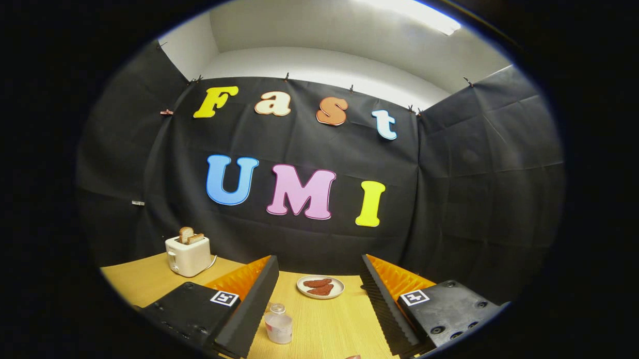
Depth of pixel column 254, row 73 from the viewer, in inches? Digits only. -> 42.7
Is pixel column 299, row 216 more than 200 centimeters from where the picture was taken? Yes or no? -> No
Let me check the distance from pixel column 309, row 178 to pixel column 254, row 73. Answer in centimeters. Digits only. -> 117.1
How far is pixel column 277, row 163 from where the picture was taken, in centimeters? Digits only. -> 88.3
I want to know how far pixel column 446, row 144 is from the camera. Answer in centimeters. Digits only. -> 84.9
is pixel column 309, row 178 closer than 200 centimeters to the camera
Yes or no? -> Yes
